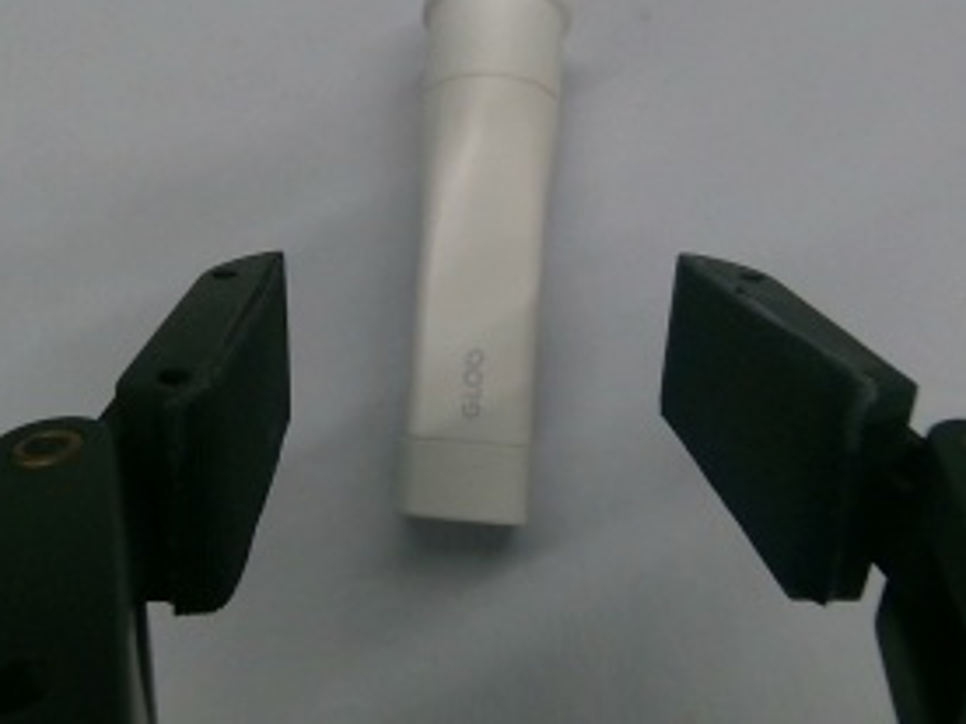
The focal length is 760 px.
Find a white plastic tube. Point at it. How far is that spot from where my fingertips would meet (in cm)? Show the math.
Where the fingertips would meet: at (499, 348), depth: about 11.2 cm
White plastic tube: at (495, 15), depth: about 12.3 cm
Forward = object depth - fingertip depth = 12.3 - 11.2 = 1.1 cm
Right of the fingertips: about 0.0 cm
Down from the fingertips: about -5.3 cm
Straight-line distance = sqrt(forward^2 + right^2 + down^2) = sqrt(1.1^2 + 0.0^2 + (-5.3)^2) = 5.4 cm
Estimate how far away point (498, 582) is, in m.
0.13
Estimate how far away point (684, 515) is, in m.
0.13
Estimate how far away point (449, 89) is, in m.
0.12
